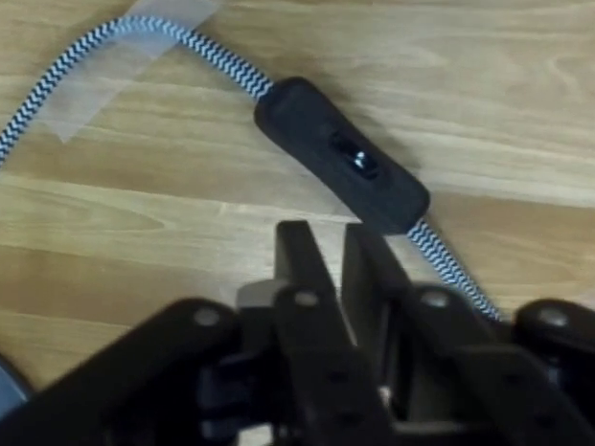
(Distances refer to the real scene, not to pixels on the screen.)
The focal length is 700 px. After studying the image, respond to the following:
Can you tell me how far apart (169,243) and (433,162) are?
89mm

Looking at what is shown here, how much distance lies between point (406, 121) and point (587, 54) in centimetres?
5.3

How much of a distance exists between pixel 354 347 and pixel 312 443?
0.026 metres

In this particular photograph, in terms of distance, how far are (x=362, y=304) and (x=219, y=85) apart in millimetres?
91

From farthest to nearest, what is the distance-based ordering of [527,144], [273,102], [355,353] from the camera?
[527,144]
[273,102]
[355,353]

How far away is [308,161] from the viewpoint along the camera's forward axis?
211 mm

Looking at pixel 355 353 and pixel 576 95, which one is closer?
pixel 355 353

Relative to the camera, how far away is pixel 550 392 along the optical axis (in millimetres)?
101

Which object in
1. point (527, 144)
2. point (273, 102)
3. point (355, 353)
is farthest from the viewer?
point (527, 144)

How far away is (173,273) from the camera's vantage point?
23.8 cm

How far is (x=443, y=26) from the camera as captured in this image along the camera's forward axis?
20.9cm

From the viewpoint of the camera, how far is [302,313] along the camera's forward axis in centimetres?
12.5

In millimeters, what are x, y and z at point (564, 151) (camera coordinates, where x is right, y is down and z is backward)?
(80, -22, -225)

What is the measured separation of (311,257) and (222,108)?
0.275 ft

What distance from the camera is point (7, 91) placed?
0.699ft

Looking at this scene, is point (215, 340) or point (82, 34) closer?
point (215, 340)

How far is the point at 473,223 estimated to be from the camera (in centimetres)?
23.4

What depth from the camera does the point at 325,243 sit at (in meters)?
0.235

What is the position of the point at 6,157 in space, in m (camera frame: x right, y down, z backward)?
(-0.096, -0.022, -0.221)

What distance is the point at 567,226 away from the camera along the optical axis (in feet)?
0.771

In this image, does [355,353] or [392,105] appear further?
[392,105]

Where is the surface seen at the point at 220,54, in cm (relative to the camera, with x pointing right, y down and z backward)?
(-2.3, -5.0, -20.4)

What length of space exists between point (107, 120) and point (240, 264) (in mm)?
65
